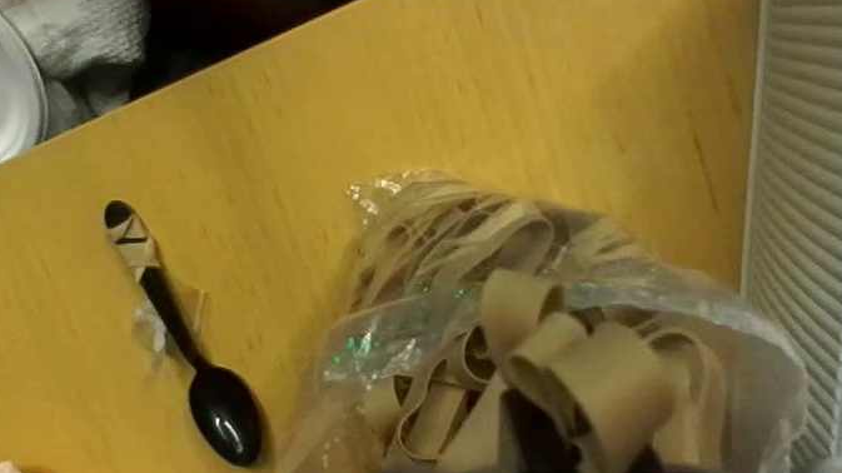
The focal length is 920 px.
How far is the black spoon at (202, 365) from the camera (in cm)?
48.7
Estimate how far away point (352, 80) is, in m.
0.44
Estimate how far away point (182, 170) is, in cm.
47.1
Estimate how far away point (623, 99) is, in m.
0.41
